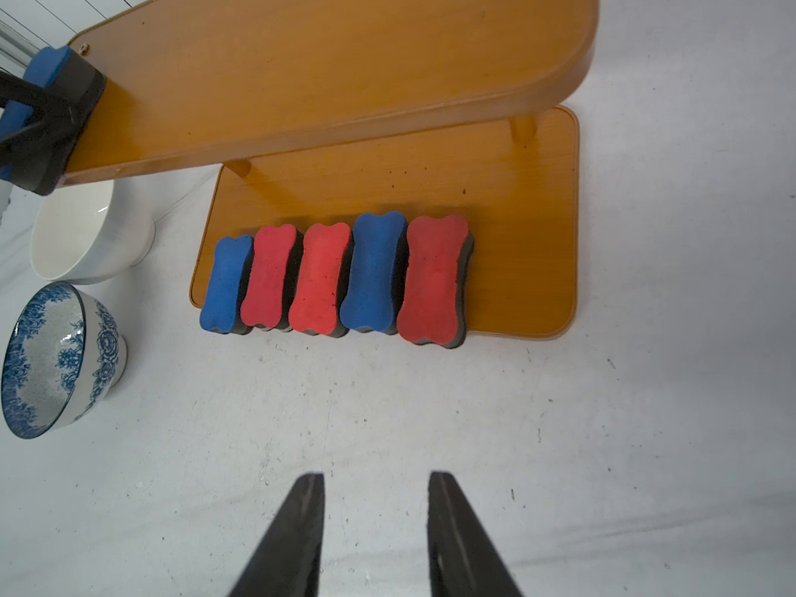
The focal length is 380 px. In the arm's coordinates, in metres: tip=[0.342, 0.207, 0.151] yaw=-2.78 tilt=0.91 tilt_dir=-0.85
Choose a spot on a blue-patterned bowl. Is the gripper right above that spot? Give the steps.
Blue-patterned bowl: at (60, 359)
Spot straight below the gripper: (479, 464)
Offset right in the image ≈ -0.386 m
Offset up in the image ≈ 0.073 m
Image right, in the arm's axes = (cos(yaw), sin(yaw)) = (cos(-2.78), sin(-2.78)) = (-0.935, -0.354)
Image up, in the arm's axes = (-sin(yaw), cos(yaw)) = (0.354, -0.935)
Move = offset right · image right + offset up · image up = -0.386 · (-0.935, -0.354) + 0.073 · (0.354, -0.935) = (0.387, 0.068) m
Target = tip + move = (0.342, 0.207) + (0.387, 0.068) = (0.729, 0.275) m
Distance to move = √(0.387² + 0.068²) = 0.393 m
Lined up (within 0.02 m)? 0.393 ≥ 0.02, so no
